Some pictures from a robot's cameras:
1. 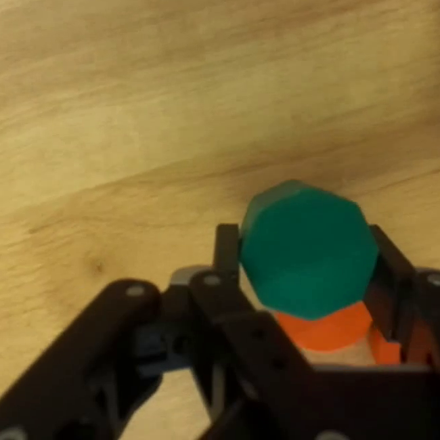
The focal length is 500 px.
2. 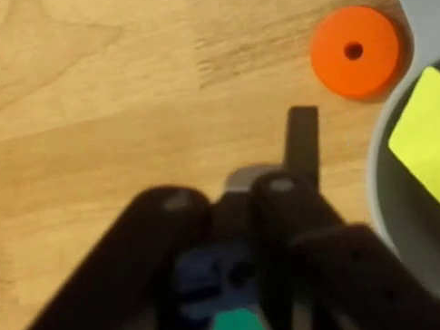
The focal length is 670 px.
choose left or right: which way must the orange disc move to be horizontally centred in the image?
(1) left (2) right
(1) left
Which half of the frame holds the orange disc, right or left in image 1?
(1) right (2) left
(1) right
